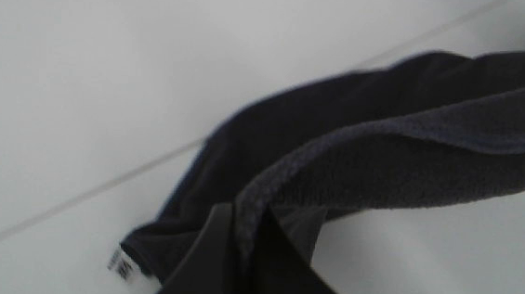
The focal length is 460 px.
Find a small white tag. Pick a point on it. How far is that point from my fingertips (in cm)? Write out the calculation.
Where the fingertips would meet: at (237, 235), depth: about 12.1 cm
Small white tag: at (123, 265), depth: about 30.9 cm
Ahead = object depth - fingertip depth = 30.9 - 12.1 = 18.8 cm
Right of the fingertips: about -7.7 cm
Down from the fingertips: about 6.9 cm
Straight-line distance = sqrt(ahead^2 + right^2 + down^2) = sqrt(18.8^2 + (-7.7)^2 + 6.9^2) = 21.5 cm
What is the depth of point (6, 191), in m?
0.34
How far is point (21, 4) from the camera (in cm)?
43.0
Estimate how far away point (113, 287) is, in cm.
30.2
